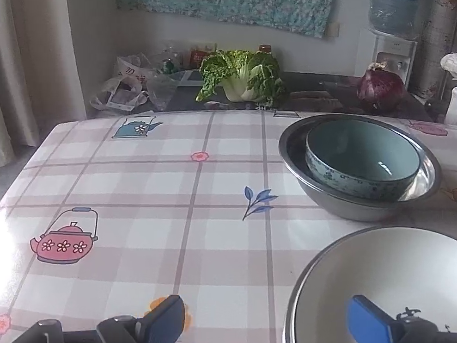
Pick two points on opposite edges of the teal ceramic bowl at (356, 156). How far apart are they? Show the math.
Real span ≈ 11.1 cm
Edge pixels: (306, 140), (415, 176)
Span in the image = √((415 - 306)² + (176 - 140)²) = 115 px
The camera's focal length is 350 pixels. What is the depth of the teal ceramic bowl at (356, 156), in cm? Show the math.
Distance = focal length × real span / span in the image = 350 × 11.1 / 115 = 33.8 cm
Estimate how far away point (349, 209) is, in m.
0.302
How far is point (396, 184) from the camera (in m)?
0.285
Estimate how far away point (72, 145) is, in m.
0.420
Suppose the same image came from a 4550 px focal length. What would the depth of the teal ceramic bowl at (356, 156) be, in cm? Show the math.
Distance = focal length × real span / span in the image = 4550 × 11.1 / 115 = 439.2 cm
